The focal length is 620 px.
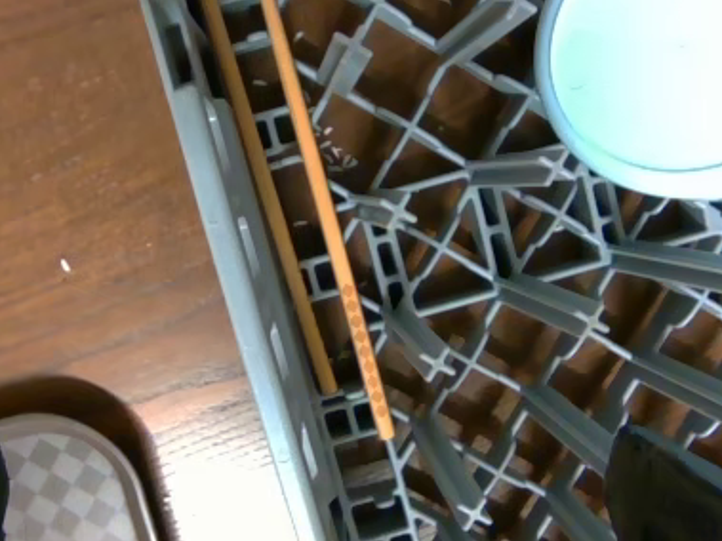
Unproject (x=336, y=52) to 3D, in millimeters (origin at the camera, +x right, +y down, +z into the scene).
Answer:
(-11, -90, 253)

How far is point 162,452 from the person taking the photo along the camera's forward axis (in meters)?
0.294

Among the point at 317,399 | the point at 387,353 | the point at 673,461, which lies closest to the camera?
the point at 673,461

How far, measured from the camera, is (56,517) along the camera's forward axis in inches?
11.29

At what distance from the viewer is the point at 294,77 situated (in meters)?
0.255

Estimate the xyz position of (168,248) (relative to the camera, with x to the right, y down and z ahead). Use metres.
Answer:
(-0.091, -0.010, 0.282)

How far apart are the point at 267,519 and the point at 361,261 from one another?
0.137 meters

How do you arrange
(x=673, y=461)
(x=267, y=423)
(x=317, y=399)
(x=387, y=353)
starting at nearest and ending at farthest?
(x=673, y=461) < (x=267, y=423) < (x=317, y=399) < (x=387, y=353)

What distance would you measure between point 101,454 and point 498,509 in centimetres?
19.3

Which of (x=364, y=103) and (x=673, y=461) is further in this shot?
(x=364, y=103)

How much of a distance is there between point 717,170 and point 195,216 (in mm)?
204

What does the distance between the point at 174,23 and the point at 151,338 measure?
0.506ft

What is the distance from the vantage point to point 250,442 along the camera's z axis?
299mm

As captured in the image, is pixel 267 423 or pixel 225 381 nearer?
pixel 267 423

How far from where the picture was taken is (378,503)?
29.4 cm

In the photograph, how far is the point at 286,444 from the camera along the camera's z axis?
19.7cm

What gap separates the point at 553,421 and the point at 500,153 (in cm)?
11.9

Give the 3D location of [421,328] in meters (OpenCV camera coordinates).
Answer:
(0.024, 0.023, 0.256)

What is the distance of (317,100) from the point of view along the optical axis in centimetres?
27.3

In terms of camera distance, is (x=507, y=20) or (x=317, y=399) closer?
(x=507, y=20)

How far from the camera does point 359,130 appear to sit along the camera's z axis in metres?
0.284

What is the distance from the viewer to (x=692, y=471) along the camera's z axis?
0.270 ft

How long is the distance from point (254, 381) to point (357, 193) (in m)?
0.121
